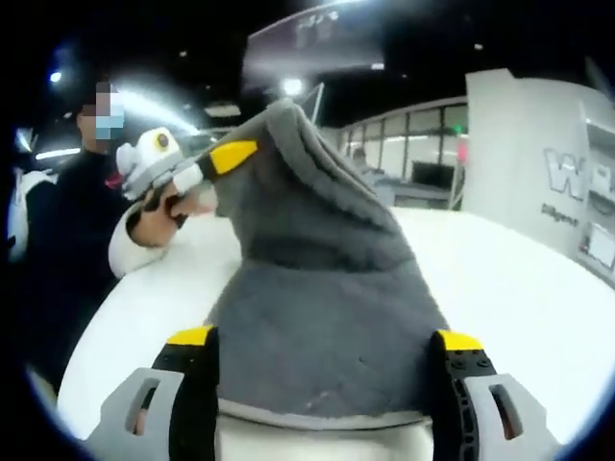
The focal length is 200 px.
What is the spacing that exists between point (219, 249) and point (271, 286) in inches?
7.26

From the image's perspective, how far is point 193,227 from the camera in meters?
0.38

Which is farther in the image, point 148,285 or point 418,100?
point 418,100

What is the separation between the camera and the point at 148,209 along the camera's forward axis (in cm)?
17.3

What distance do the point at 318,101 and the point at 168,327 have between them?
58.6cm

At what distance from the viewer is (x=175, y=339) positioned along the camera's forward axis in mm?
78

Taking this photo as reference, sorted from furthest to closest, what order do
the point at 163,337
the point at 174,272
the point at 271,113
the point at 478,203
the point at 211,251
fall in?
the point at 478,203, the point at 211,251, the point at 174,272, the point at 271,113, the point at 163,337

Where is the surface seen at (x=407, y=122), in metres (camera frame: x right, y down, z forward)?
(1.930, -2.586, 3.675)

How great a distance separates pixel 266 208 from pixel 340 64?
0.53 m

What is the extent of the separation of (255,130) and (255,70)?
716 mm

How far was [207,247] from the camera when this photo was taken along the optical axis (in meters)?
0.29

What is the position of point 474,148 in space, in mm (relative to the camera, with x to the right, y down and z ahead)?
(1991, -1180, 1888)

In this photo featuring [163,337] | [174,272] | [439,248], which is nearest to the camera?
[163,337]

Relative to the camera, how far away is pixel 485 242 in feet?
1.33

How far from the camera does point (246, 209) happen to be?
8.20 inches

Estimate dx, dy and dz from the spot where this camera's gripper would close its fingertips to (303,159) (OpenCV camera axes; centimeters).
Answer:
(-2.6, -12.4, 3.9)

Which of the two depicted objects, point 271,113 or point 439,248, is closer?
point 271,113

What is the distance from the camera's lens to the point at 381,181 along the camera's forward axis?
2213mm

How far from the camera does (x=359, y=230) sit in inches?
7.00

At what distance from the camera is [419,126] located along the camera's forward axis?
3434 mm

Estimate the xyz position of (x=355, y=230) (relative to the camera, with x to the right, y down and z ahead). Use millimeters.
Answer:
(30, -7, 178)

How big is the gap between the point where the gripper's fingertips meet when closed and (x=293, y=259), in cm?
7.6

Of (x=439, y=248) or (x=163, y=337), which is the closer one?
(x=163, y=337)

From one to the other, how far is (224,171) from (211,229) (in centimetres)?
23.3

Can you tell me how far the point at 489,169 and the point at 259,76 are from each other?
262.5cm

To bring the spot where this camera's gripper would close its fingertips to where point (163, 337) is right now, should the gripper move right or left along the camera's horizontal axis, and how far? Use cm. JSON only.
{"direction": "left", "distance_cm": 13.9}
